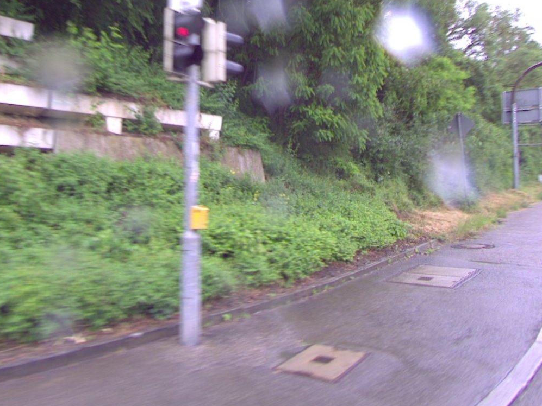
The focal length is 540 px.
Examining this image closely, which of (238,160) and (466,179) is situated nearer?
(238,160)

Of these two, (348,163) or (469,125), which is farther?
(469,125)

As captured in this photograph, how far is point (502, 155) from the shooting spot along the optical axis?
2447cm

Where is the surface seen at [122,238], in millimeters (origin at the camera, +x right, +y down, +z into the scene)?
(-1711, 402, 6090)

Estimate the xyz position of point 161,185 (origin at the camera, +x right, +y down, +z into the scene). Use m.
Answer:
(-1.61, -0.24, 7.83)

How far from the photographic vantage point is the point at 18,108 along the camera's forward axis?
7.28 m

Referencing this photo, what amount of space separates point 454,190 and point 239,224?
1150 centimetres

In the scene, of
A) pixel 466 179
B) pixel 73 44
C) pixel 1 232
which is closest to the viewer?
pixel 1 232

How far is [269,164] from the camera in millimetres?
11821

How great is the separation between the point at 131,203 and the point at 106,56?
2.65m

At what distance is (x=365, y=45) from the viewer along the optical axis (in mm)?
12268

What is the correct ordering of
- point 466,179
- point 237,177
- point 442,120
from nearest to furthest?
point 237,177 → point 466,179 → point 442,120

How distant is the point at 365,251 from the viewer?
9003 millimetres

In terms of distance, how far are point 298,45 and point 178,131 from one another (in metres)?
4.93

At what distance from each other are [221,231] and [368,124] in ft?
30.4

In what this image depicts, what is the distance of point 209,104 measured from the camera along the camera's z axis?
1009 centimetres

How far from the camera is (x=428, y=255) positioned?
32.2ft

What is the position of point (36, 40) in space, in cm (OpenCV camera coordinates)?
(-400, -266, 860)

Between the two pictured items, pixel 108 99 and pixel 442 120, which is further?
pixel 442 120

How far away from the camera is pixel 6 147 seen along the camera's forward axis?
698 cm

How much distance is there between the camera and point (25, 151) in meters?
6.94

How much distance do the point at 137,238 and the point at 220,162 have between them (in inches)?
125

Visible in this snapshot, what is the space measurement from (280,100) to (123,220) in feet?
25.6
